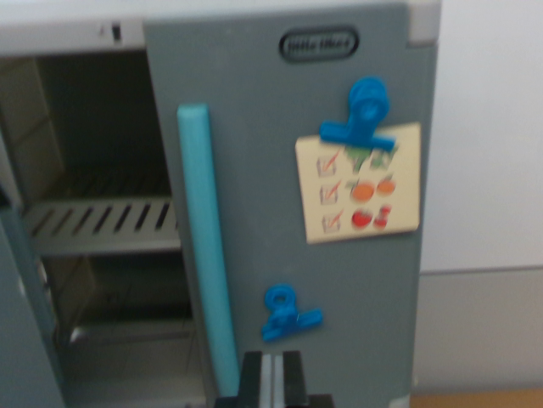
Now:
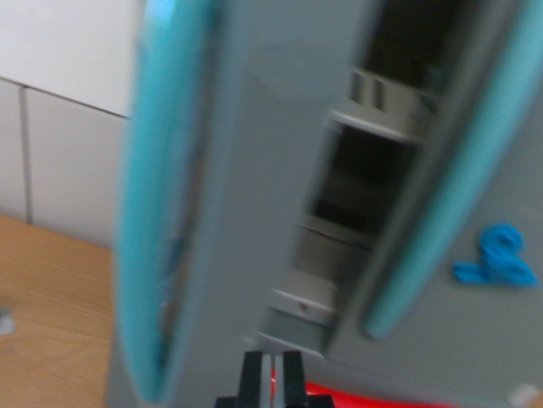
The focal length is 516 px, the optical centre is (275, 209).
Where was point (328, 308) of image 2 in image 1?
[204, 397]
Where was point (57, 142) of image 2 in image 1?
out of view
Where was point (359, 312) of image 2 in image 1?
[212, 394]
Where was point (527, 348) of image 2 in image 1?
[362, 374]
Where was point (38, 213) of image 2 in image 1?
out of view
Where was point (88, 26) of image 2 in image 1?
out of view
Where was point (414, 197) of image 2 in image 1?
[194, 289]
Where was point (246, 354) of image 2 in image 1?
on the gripper
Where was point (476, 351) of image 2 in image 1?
[324, 392]
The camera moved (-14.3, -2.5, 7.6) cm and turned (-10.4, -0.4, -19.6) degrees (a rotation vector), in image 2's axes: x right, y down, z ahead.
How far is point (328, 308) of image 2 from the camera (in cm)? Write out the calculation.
Same point in image 1: (204, 397)
Lens distortion: small
Corrected for the turn = (204, 397) rotated by (10.4, 0.4, 19.6) degrees = (170, 266)
Disparity in x = 170 - 328 = -158 px
Pixels from centre = 170 - 275 = -105 px
Depth = (focal length * move right - pixels from centre * move ahead) / disparity = (516 * (-14.3) - (-105) * 7.6) / (-158) = (-7378.8 - (-798)) / (-158) = -6580.8 / (-158) = 41.7 cm
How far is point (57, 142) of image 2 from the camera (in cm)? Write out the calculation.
Same point in image 1: out of view, so can't triangulate
Depth ~ 62.2 cm
